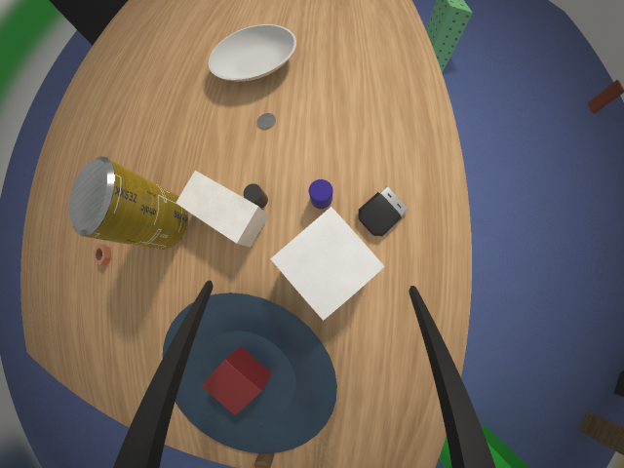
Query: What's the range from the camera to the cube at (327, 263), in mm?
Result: 178mm
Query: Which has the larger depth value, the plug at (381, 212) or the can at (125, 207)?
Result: the plug
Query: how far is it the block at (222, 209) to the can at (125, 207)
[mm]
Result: 87mm
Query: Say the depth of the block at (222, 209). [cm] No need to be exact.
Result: 21cm
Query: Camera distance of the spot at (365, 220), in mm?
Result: 230mm
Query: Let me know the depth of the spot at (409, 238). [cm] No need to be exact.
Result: 24cm
